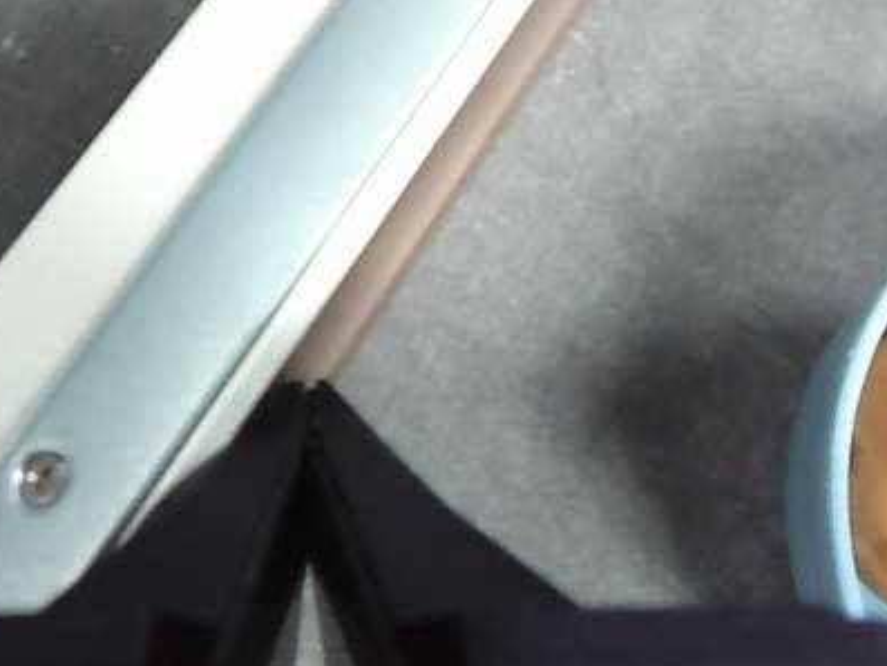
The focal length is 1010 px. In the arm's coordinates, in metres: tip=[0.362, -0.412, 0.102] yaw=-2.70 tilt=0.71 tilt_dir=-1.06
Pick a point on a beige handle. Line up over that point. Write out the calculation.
Beige handle: at (465, 153)
Spot straight below the gripper: (336, 506)
Offset right in the image: about 0.021 m
Offset up in the image: about 0.043 m
Image right, in the arm's axes = (cos(yaw), sin(yaw)) = (cos(-2.70), sin(-2.70)) = (-0.904, -0.427)
Image up, in the arm's axes = (-sin(yaw), cos(yaw)) = (0.427, -0.904)
Move = offset right * image right + offset up * image up = 0.021 * (-0.904, -0.427) + 0.043 * (0.427, -0.904) = (-0.001, -0.048) m
New position = tip + move = (0.362, -0.412) + (-0.001, -0.048) = (0.361, -0.460) m
Length of the move = sqrt((-0.001)^2 + (-0.048)^2) = 0.048 m
Lined up to begin with (within 0.02 m)? 0.048 >= 0.02, so no
